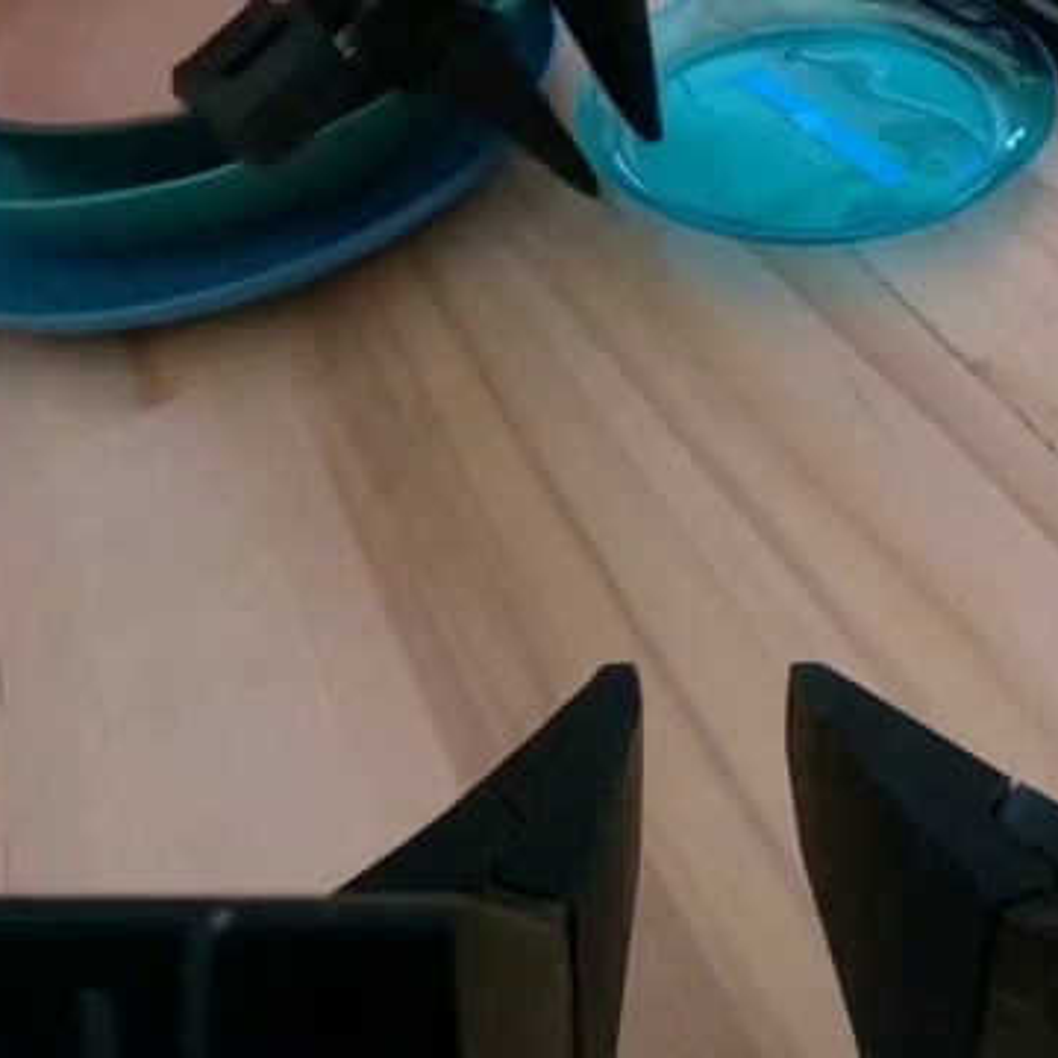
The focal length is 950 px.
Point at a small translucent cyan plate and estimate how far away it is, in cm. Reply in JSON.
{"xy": [856, 116], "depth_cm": 32.5}
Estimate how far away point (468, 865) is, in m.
0.06
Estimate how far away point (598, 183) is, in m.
0.30
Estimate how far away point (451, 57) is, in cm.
25.5
